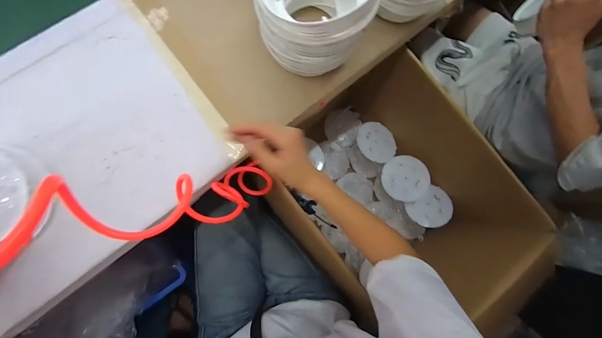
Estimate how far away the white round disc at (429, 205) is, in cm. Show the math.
Opposite edges: (413, 220), (448, 196)
Physical size ≈ 12.9 cm
Apparent size = √((448 − 413)² + (220 − 196)²) = 42 px
Focal length ≈ 260 px
Depth = focal length × physical size / apparent size = 260 × 12.9 / 42 = 79.9 cm
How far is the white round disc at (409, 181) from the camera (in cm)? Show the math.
Opposite edges: (380, 178), (430, 178)
Physical size ≈ 14.4 cm
Apparent size = 430 − 380 = 50 px
Depth = focal length × physical size / apparent size = 260 × 14.4 / 50 = 74.9 cm
